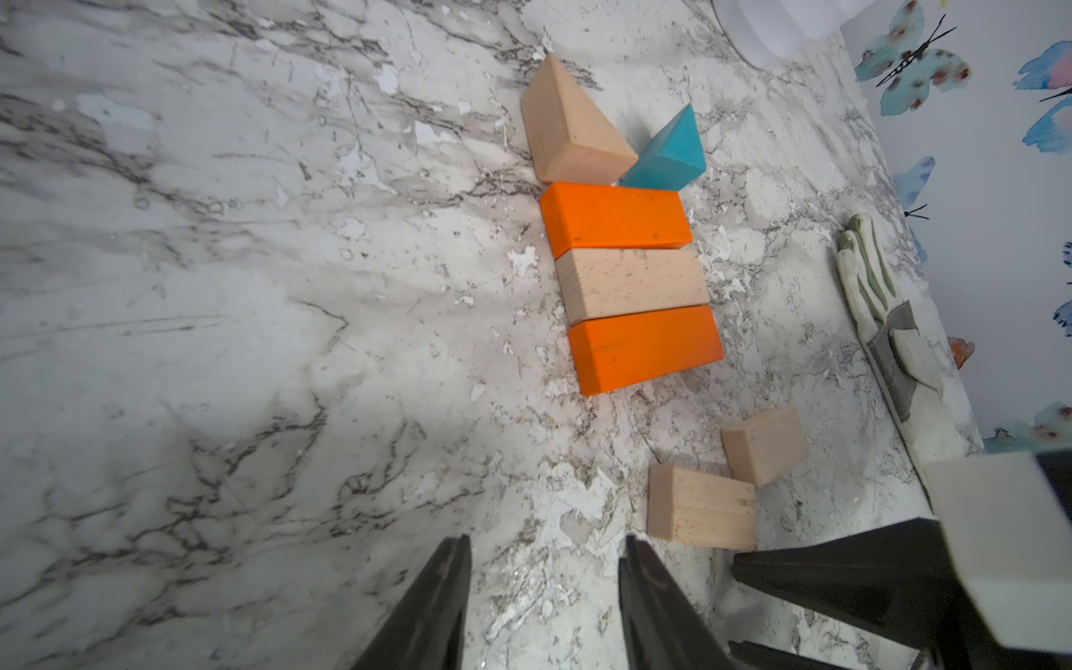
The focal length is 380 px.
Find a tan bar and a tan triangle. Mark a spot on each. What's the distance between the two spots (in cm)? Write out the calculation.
Tan bar: pixel (632, 283), depth ≈ 17.5 cm
Tan triangle: pixel (570, 124), depth ≈ 15.6 cm
Gap in the image plane ≈ 6.6 cm
Depth gap = 17.5 - 15.6 = 1.9 cm
Straight-line distance = sqrt(gap in the image plane^2 + depth gap^2) = sqrt(6.6^2 + 1.9^2) = 6.9 cm
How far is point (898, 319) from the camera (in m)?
0.375
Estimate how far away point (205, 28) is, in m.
0.119
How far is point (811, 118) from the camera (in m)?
0.406
